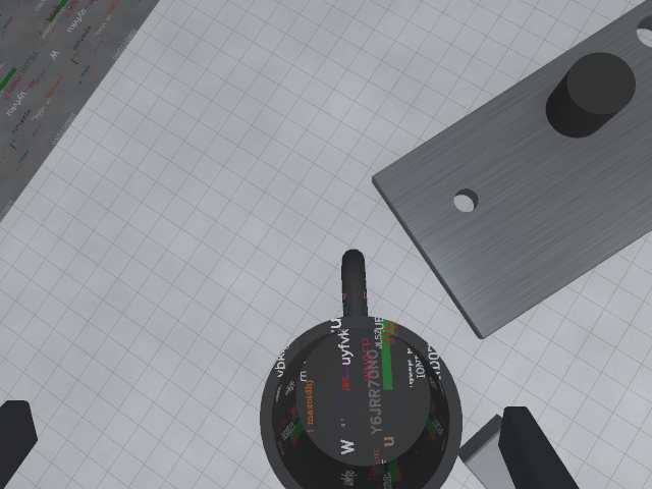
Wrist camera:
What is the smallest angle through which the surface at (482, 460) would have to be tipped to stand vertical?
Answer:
around 90 deg
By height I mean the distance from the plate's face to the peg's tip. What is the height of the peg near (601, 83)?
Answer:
around 30 millimeters
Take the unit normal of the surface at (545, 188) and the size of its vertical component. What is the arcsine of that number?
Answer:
around 90 deg
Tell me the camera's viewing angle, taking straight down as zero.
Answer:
around 10 deg
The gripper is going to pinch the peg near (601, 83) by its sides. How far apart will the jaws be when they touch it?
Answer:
around 29 millimeters
